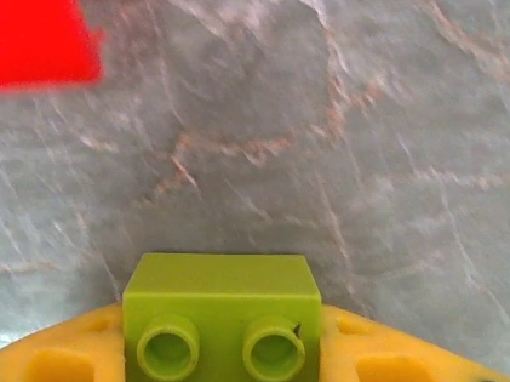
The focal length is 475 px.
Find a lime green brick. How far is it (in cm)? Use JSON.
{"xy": [222, 319], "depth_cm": 7.4}
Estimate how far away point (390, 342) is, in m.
0.07
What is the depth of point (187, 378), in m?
0.07
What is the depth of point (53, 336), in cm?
7.6
